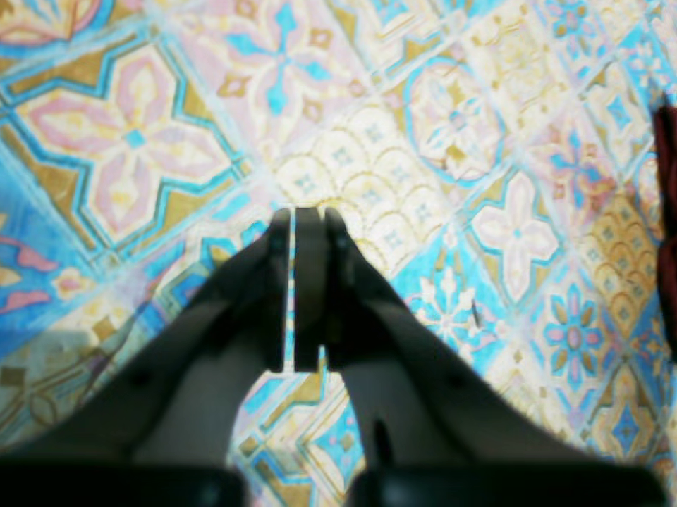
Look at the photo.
Query: For pixel (357, 96) and pixel (108, 46), how much farther from the camera is the first? (Unit: cm) Answer in a sentence.
Result: Pixel (357, 96) is 6.2 cm farther back.
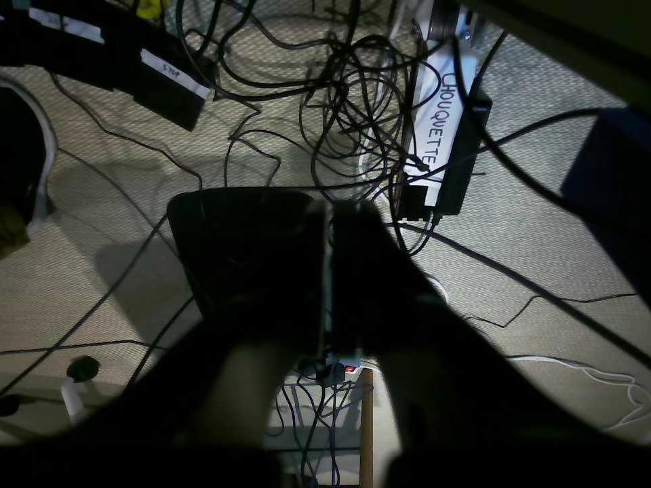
Query: For pixel (569, 257) and pixel (295, 152), how much farther from the camera is the first? (Unit: cm) Answer in a sentence.
Result: Pixel (569, 257) is 13.7 cm farther back.
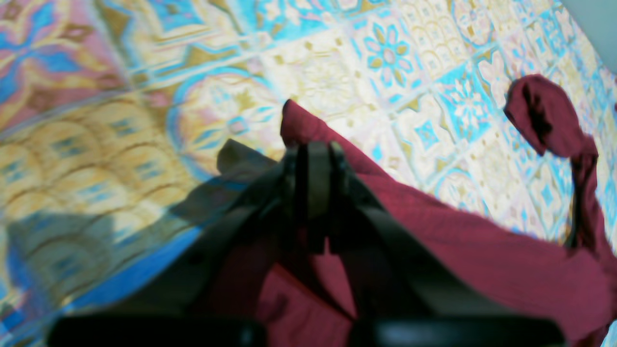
Query: For pixel (365, 146) and pixel (118, 220), how much farther from the camera is the first? (Unit: cm) Answer in a sentence.
Result: Pixel (365, 146) is 8.6 cm farther back.
